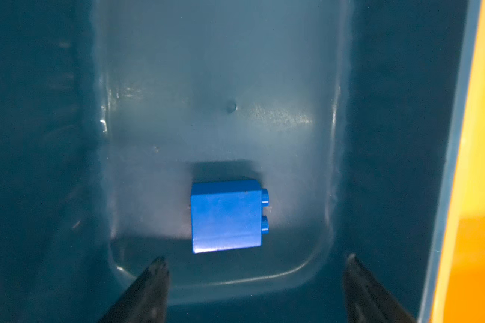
shift to point the fingers at the teal tub at (14, 150) = 0.078 m left, 0.043 m up.
estimated depth of the teal tub at (14, 150) = 0.084 m.
